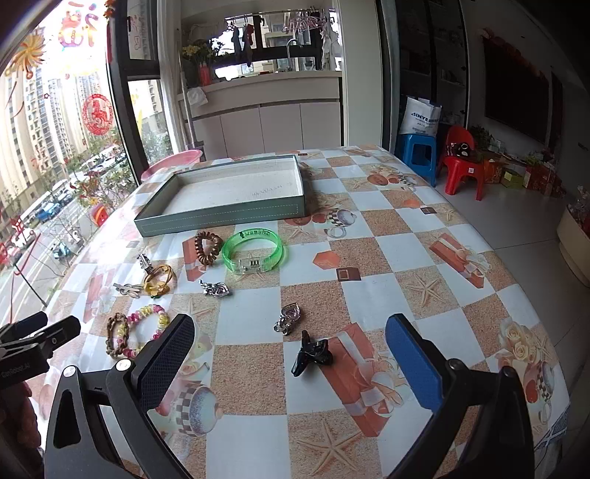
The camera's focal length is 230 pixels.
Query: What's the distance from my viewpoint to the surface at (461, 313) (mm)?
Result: 180 millimeters
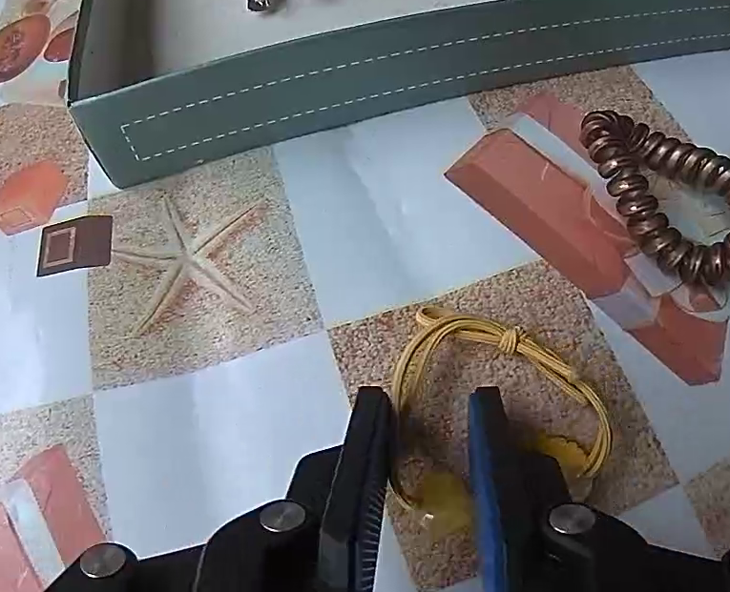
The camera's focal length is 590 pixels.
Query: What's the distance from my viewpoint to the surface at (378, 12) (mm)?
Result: 199 millimeters
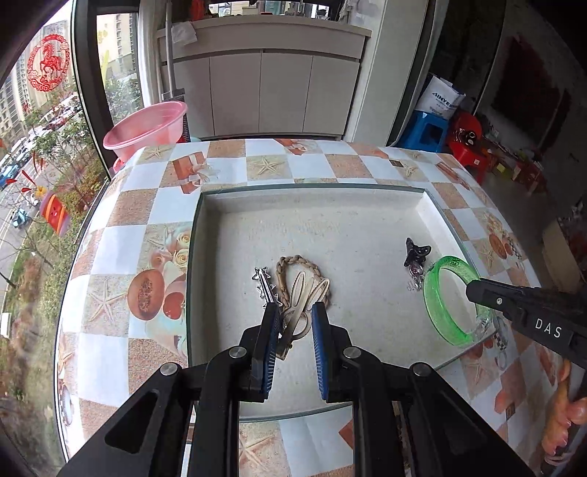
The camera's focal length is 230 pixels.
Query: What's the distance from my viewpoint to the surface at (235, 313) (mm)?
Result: 184 millimeters
